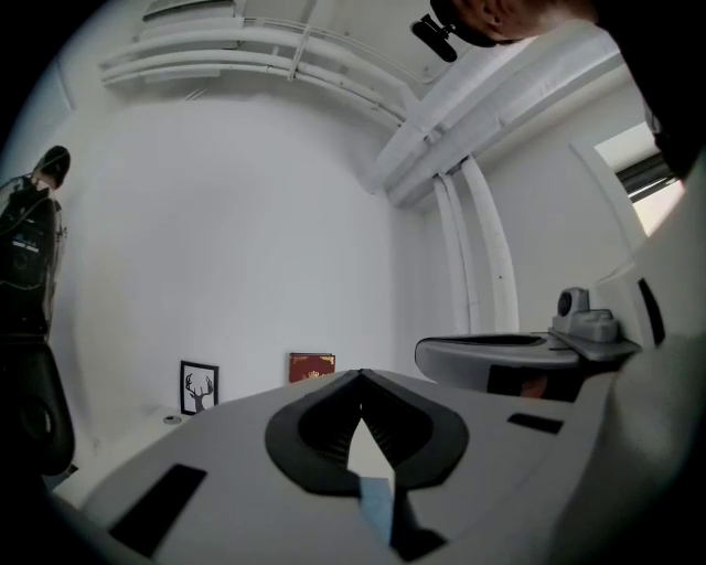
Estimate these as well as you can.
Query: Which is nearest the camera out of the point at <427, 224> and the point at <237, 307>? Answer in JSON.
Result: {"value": "point at <237, 307>"}
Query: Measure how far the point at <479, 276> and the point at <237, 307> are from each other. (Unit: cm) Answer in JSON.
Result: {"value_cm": 94.6}
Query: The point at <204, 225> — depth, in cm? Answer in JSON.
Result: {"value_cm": 52.5}
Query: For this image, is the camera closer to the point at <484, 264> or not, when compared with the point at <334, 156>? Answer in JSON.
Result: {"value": true}
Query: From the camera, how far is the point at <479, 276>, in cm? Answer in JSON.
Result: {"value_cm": 58.4}
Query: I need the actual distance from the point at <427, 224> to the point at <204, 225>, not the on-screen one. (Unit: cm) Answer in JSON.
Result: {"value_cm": 130.3}
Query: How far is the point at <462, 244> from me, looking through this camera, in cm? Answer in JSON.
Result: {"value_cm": 65.6}
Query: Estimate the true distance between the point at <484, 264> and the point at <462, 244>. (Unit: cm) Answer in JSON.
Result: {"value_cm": 13.9}
